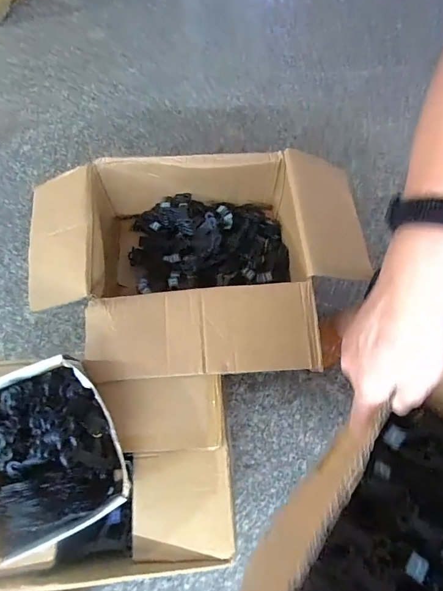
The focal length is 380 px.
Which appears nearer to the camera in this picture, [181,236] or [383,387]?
[383,387]

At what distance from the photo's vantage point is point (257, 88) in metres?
1.179

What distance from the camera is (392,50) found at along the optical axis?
1.255 metres

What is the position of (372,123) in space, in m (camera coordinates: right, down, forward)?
(0.439, -0.501, 1.112)

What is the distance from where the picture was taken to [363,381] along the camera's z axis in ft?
0.898

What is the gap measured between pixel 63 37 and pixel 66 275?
1088mm

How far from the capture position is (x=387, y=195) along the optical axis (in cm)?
104.3

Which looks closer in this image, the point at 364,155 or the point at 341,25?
the point at 364,155

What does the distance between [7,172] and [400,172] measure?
111.6cm

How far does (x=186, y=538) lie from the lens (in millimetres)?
574

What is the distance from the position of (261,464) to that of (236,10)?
1.455m

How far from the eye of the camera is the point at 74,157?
3.707 ft

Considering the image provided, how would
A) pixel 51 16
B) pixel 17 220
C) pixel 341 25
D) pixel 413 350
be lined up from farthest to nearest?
pixel 51 16, pixel 341 25, pixel 17 220, pixel 413 350

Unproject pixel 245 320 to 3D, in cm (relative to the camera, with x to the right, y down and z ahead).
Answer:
(4.1, 4.2, 65.7)

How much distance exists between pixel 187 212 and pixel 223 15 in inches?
35.23

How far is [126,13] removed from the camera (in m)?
1.395

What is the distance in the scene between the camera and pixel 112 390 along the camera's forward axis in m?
0.642

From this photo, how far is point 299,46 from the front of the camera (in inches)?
49.20

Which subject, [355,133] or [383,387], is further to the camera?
[355,133]

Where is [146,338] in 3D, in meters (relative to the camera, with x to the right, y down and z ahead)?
(-0.128, 0.073, 0.651)

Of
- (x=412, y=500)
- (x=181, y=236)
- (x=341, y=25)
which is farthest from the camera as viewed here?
(x=341, y=25)

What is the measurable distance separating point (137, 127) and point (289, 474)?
1.006 meters

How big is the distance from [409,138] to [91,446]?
111.5 cm
